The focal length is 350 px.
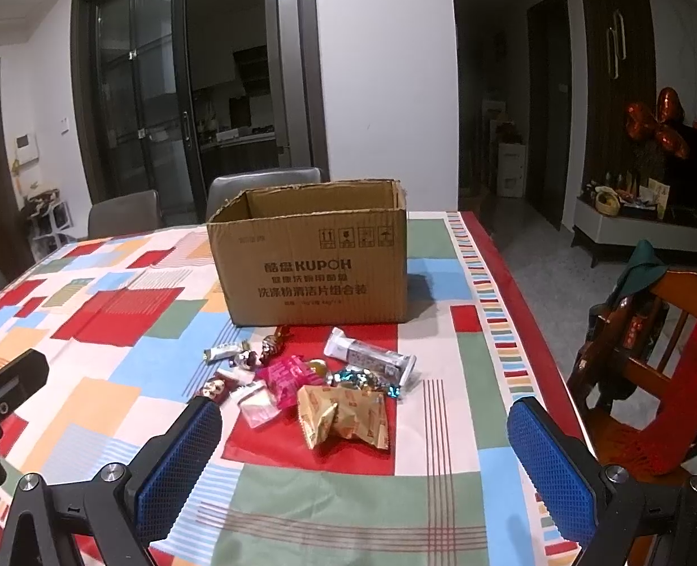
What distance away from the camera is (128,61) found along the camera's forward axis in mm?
1401

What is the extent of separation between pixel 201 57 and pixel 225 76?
15.92 inches

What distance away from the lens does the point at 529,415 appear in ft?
0.287

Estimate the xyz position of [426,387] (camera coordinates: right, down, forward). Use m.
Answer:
(0.078, 0.106, 0.333)

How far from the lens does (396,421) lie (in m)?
0.301

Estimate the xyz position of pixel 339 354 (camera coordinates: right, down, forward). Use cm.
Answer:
(-1.0, 7.8, 37.5)

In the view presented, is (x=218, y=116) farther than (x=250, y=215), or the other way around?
(x=218, y=116)

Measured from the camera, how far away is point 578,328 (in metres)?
1.436

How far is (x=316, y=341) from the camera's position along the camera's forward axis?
0.419 meters

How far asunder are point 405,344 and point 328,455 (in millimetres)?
167

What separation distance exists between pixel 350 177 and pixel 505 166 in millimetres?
2441

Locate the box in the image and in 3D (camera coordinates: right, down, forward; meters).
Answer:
(312, 267), at (-0.041, -0.017, 0.398)

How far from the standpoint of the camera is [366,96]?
136.1 centimetres

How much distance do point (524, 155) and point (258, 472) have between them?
3744 millimetres

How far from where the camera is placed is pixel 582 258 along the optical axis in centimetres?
207.8

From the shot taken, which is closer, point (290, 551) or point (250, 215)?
point (290, 551)

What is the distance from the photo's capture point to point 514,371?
336mm

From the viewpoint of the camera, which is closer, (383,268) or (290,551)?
(290,551)
